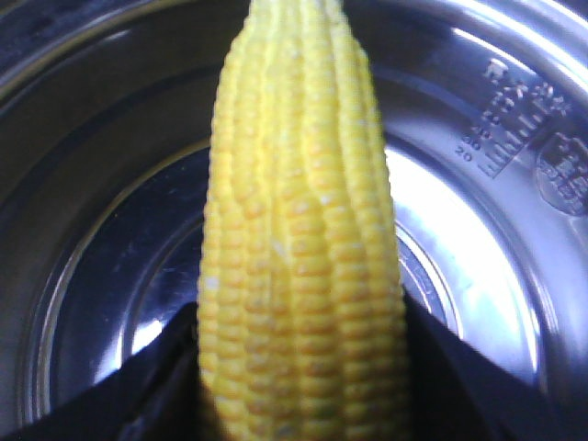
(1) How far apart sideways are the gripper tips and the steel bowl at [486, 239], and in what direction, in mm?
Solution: right: 70
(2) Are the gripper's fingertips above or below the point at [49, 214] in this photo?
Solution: below
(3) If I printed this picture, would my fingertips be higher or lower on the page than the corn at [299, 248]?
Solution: lower
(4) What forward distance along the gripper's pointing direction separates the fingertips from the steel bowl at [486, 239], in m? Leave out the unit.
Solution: 0.059
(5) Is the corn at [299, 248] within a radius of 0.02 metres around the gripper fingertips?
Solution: no
